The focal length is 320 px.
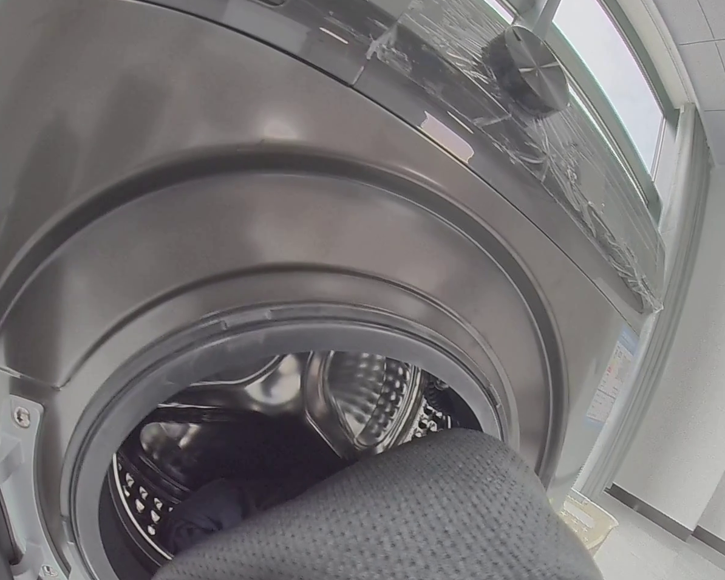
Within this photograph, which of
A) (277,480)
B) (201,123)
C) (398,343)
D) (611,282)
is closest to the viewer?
(201,123)

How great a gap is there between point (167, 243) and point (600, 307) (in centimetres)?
32.2

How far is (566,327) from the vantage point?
227 millimetres

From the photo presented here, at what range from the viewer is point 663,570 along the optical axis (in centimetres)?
69.7

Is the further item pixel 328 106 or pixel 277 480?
pixel 277 480

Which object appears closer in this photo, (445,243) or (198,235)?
(198,235)

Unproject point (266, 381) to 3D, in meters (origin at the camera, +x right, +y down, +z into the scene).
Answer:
(-0.139, 0.125, 0.436)

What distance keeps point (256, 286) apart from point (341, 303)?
4.4 cm

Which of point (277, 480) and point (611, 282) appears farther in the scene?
point (277, 480)

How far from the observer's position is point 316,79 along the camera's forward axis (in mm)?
141

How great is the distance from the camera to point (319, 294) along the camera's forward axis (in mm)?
165

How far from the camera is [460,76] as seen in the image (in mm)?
158

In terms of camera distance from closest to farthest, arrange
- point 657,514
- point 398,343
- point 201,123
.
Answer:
point 201,123
point 398,343
point 657,514

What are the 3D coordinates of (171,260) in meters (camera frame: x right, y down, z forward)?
(-0.087, -0.016, 0.138)

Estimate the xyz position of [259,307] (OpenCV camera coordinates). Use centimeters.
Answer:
(-5.0, 0.7, 15.5)

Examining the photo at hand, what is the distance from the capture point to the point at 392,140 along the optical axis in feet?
0.516

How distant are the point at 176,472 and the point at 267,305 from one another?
0.407 metres

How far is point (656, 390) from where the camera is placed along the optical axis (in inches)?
61.83

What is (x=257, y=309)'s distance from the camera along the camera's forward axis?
154 mm

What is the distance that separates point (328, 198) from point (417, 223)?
0.162 feet

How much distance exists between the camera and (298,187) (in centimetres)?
15.1

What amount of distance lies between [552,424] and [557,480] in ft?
0.315

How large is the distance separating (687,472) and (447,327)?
8.237 ft
